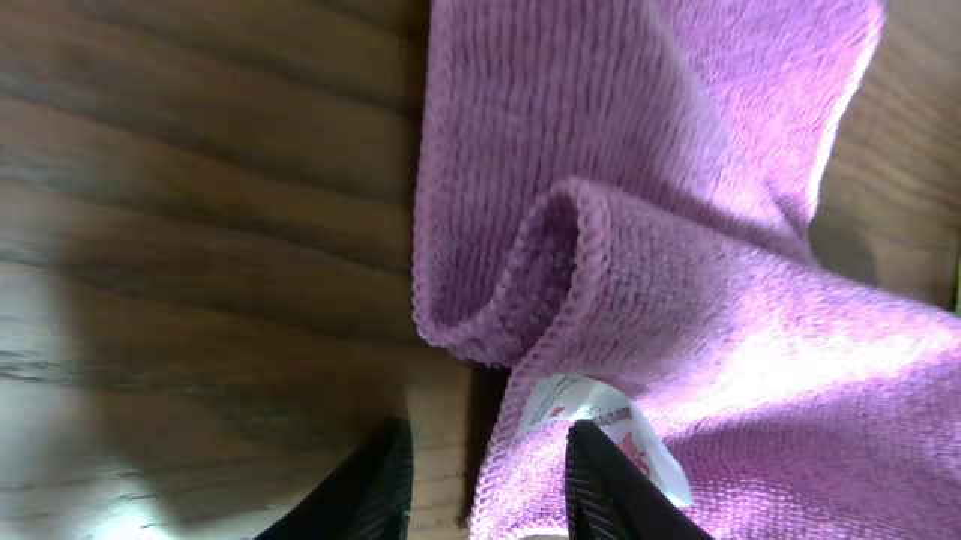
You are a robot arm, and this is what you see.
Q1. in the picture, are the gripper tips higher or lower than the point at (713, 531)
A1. Higher

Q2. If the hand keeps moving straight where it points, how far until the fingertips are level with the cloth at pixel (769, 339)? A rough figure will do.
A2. 1 cm

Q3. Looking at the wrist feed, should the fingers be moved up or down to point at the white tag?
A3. Up

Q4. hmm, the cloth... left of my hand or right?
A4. Right

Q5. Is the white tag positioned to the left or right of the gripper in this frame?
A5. Right

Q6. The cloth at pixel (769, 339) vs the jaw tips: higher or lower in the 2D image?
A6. Higher

